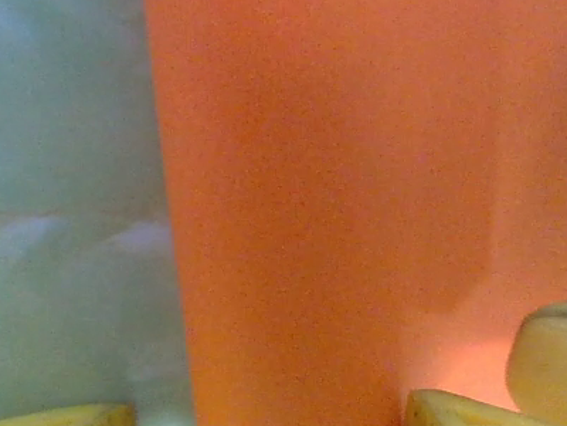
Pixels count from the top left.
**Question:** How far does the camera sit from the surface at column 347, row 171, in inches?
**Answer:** 3.3 in.

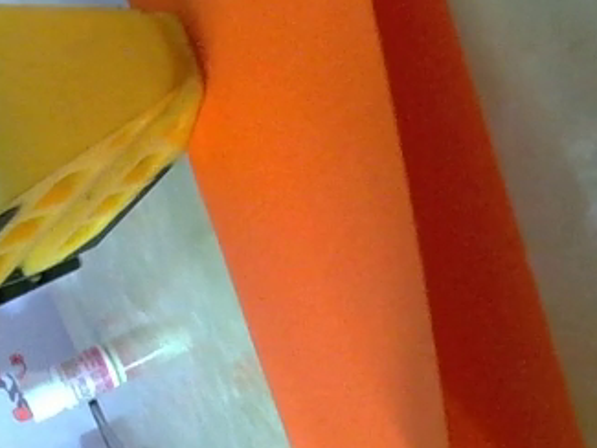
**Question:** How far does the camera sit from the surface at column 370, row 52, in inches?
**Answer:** 3.3 in.

